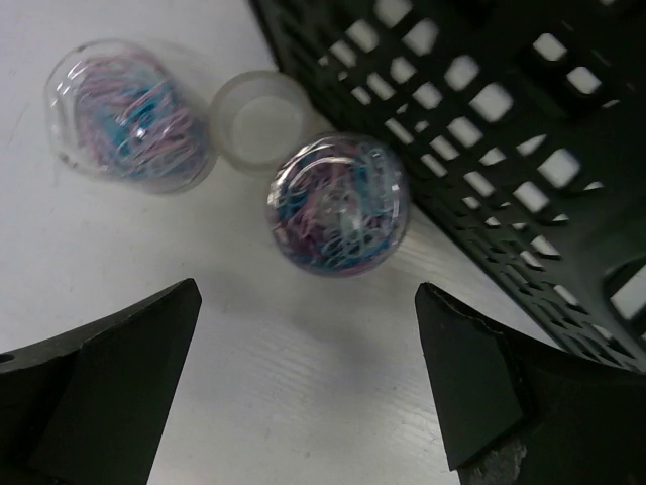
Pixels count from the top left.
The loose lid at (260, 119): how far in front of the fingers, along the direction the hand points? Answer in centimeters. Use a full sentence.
The loose lid at (260, 119) lies ahead of the gripper tips, along the gripper axis, by 10.3 centimeters.

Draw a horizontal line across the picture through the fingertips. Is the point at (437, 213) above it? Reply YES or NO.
YES.

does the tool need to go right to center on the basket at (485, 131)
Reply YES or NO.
YES

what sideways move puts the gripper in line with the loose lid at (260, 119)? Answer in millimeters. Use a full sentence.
The arm's lateral step to align the jaws with the loose lid at (260, 119) is 27 millimeters left.

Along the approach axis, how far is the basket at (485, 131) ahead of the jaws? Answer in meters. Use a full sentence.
Along where the gripper points, the separation between its tips and the basket at (485, 131) is 0.012 meters.

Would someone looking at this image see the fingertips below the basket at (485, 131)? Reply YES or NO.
YES.

